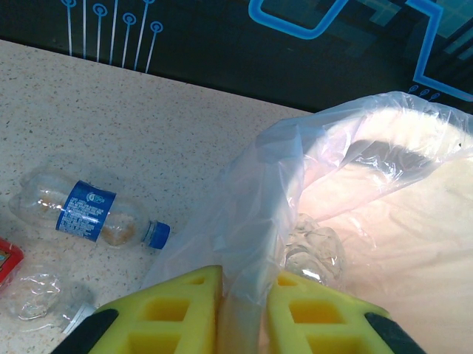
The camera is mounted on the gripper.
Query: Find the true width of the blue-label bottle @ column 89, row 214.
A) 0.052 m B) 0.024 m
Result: A
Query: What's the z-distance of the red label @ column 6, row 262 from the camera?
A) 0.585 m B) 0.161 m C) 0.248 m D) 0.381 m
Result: C
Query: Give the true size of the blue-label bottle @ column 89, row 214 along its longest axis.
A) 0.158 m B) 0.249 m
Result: A
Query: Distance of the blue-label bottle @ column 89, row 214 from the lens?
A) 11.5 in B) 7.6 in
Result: A
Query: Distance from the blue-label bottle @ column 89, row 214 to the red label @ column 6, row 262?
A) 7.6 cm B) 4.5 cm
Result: A
